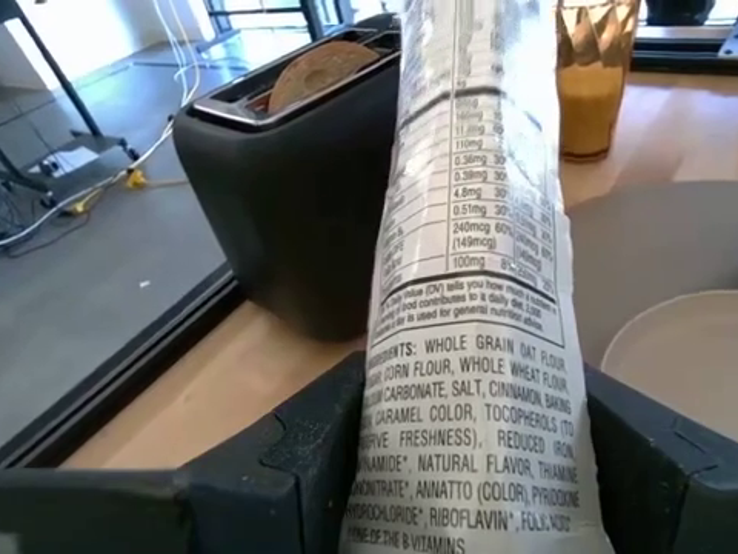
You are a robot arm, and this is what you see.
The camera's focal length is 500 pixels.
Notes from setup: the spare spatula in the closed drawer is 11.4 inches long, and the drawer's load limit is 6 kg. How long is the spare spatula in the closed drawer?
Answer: 11.4 inches
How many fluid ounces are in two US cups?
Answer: 16 fluid ounces
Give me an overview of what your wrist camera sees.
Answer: A shiny package covered in dark printed text is between the dark jaws of the gripper, above a light wooden surface. Behind it are a black toaster on the left and an amber glass on the right, with part of a pale round dish at the right edge. Beyond the surface, a grey floor with cables running across it is visible.
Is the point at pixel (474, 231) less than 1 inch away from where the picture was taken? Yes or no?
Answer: no
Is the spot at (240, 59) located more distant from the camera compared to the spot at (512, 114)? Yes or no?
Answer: yes
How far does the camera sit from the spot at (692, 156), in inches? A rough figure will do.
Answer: Looks like 17 inches.
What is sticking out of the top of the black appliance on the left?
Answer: A round, brown piece of bread or something similar is sitting in its slot.
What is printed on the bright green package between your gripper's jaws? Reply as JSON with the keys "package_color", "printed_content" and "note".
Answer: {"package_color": "white or silver", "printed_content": "nutrition facts and an ingredients list", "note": "The package is not bright green."}
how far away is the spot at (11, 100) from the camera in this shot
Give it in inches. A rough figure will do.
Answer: Close to 118 inches.
